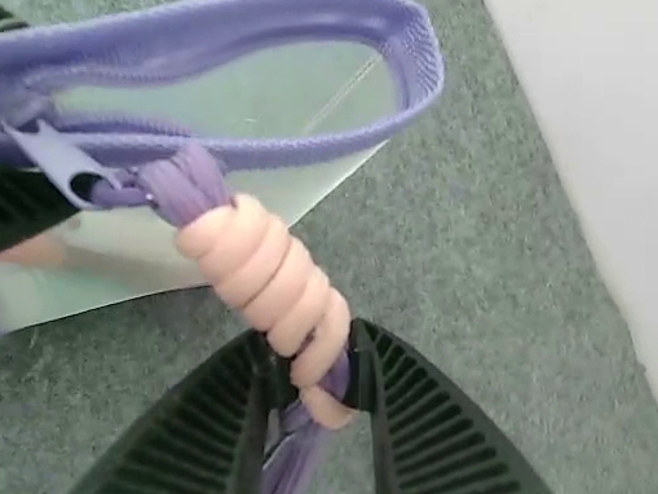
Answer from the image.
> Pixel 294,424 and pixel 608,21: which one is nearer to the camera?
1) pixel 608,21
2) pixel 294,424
2
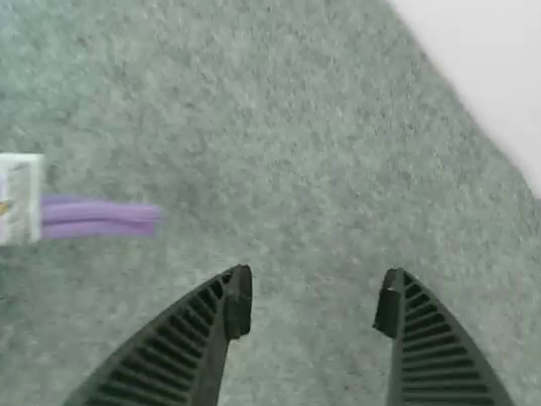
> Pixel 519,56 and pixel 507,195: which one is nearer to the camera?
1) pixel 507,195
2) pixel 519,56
2
